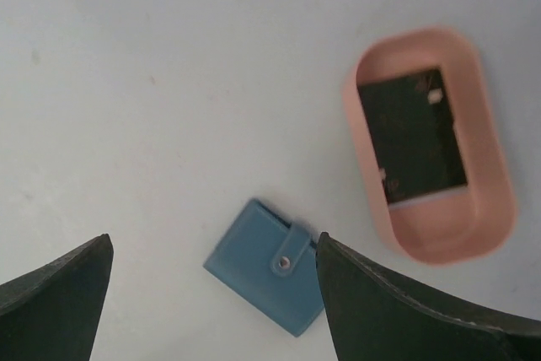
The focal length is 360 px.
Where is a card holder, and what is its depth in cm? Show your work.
Position in the image: (261, 259)
Edges: (250, 302), (305, 229)
Apparent span = sqrt((305 - 250)**2 + (302 - 229)**2) = 91 px
Actual span ~ 8.0 cm
Distance = focal length * actual span / apparent span = 360 * 8.0 / 91 = 31.6 cm
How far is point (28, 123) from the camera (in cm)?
34.4
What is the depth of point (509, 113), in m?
0.327
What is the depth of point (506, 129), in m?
0.327
